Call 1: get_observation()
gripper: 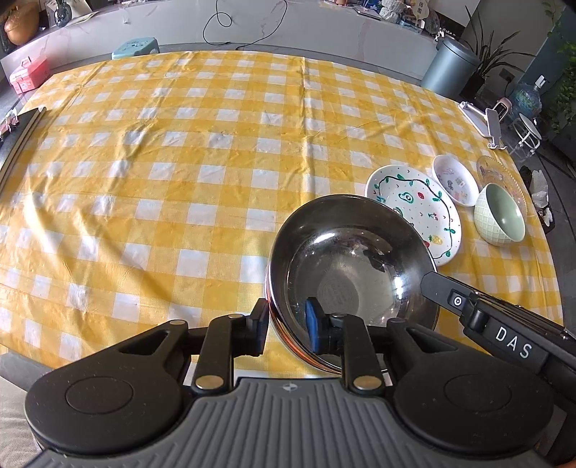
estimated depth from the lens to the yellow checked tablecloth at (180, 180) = 279 mm
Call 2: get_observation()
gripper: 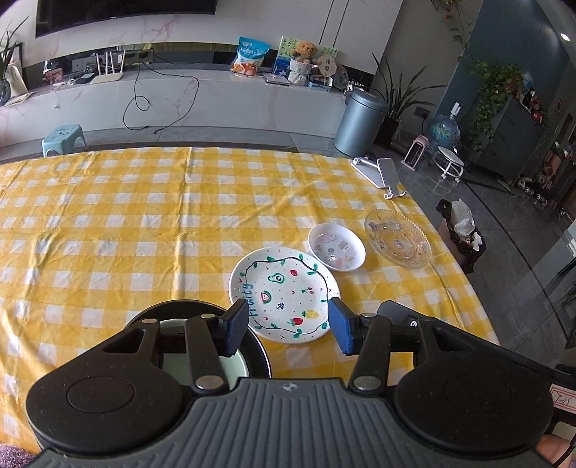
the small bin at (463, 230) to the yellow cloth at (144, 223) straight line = 1024 mm
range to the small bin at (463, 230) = 877 mm
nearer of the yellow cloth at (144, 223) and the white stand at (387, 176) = the yellow cloth
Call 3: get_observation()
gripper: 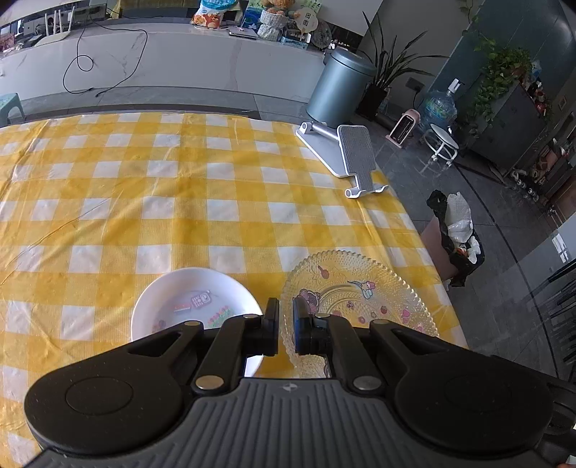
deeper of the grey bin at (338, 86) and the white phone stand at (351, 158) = the grey bin
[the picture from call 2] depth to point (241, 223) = 410 mm
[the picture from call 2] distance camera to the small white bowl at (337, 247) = 420 mm
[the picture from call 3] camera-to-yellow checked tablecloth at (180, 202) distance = 237 mm
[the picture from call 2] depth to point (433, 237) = 514 mm
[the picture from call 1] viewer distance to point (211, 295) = 233 mm
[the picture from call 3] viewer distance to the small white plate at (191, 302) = 185 mm
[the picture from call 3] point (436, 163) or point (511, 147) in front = point (436, 163)
